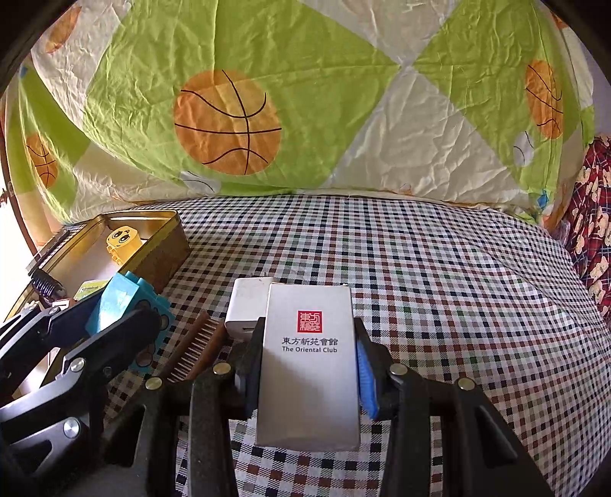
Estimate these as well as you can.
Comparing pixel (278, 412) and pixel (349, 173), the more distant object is pixel (349, 173).
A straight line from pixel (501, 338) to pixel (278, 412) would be 19.7 cm long.
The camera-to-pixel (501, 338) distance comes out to 14.8 cm.
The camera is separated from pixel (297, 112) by 25.1 cm.
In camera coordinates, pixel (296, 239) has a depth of 26.5 cm.
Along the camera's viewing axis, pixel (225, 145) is 27.5 cm out.
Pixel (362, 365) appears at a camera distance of 8.6 cm.
